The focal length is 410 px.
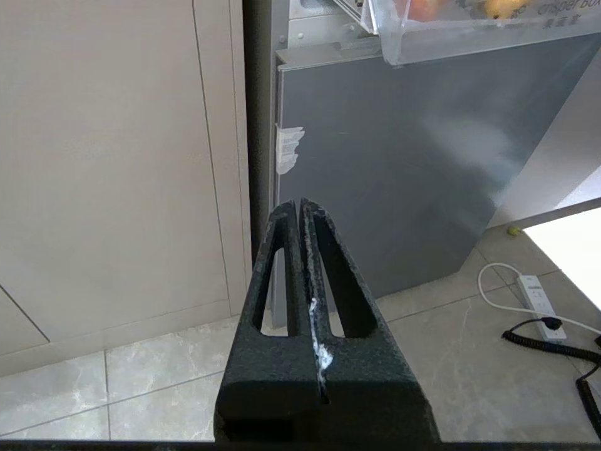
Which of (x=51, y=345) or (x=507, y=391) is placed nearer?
(x=51, y=345)

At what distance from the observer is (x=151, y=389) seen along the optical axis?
3.287 ft

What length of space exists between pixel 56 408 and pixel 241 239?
63.4 centimetres

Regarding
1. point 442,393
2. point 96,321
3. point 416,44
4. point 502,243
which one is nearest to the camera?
point 416,44

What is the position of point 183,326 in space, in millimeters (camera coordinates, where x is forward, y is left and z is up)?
(1107, 332, -285)

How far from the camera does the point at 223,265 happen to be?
97.0 cm

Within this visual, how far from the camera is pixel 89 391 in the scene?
979mm

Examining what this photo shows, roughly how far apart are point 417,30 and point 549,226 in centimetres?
128.7

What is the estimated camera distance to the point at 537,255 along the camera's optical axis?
1381 mm

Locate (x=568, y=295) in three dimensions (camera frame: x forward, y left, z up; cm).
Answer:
(128.1, -80.1, -21.3)

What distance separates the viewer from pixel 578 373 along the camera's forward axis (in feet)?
3.669

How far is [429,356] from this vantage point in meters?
1.125

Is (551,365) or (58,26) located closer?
(58,26)

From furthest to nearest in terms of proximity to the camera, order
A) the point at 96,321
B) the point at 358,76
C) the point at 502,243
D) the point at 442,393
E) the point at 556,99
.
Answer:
the point at 502,243 → the point at 442,393 → the point at 96,321 → the point at 556,99 → the point at 358,76

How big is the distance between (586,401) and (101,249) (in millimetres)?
1208

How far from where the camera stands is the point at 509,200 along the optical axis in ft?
3.989

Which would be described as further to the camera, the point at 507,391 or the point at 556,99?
the point at 507,391

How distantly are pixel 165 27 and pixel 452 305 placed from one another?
1.075 metres

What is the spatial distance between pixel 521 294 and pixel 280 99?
3.440 feet

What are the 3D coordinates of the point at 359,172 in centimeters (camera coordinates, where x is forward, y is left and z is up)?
(76.8, -10.7, 9.9)

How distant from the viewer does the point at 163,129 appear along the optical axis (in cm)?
63.8

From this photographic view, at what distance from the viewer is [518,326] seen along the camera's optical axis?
119.2 cm

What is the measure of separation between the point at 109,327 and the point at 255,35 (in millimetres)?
777
